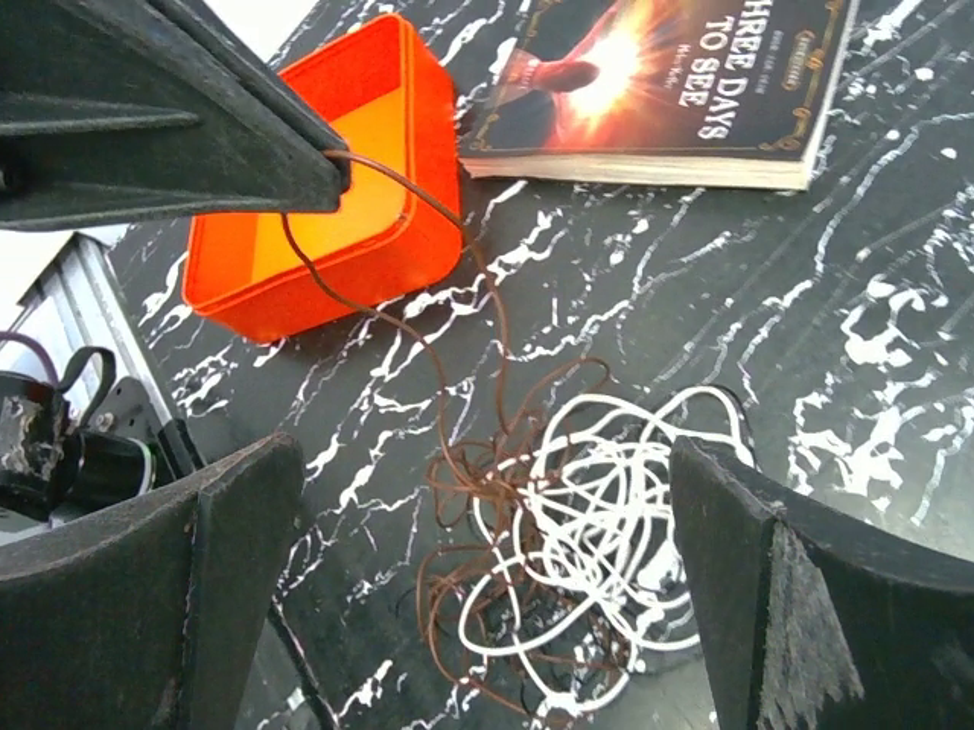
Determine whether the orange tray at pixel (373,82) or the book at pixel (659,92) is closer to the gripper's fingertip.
the book
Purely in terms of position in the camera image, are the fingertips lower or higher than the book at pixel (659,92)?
lower
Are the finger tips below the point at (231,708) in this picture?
no
